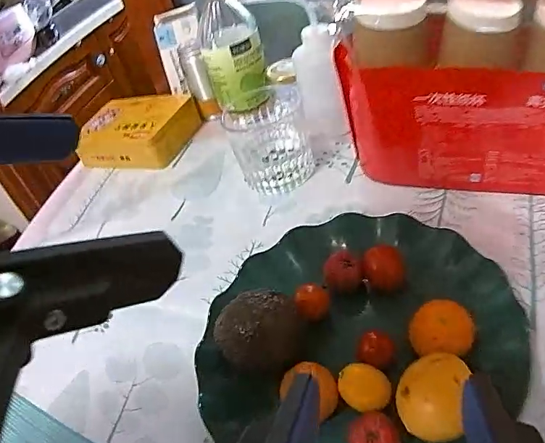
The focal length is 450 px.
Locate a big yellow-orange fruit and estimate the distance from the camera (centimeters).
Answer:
[433,396], 22.5 centimeters

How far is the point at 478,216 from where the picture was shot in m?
0.369

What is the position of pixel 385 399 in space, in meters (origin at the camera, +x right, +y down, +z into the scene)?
(0.068, 0.111, 0.255)

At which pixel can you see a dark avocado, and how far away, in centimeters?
[254, 328], 29.1 centimeters

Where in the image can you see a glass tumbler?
(272, 145)

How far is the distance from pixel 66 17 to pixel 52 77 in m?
0.244

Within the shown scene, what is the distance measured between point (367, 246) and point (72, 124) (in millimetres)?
260

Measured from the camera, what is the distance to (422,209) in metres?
0.394

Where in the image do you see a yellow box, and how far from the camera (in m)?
(138, 130), 0.555 m

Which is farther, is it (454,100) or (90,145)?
(90,145)

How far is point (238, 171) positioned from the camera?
509mm

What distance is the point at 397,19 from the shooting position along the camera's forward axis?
0.283 meters

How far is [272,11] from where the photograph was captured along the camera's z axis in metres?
0.507

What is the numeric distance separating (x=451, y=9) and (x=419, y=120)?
9.8cm

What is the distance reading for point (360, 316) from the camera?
32.6 centimetres

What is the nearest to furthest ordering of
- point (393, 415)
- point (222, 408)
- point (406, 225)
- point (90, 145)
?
point (393, 415) < point (222, 408) < point (406, 225) < point (90, 145)

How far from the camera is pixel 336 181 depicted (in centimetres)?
45.1

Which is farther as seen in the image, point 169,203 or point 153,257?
point 169,203

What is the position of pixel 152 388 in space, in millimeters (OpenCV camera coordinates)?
(-106, 134, 344)

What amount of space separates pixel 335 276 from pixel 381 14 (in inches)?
7.81

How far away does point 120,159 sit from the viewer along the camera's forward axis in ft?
1.905
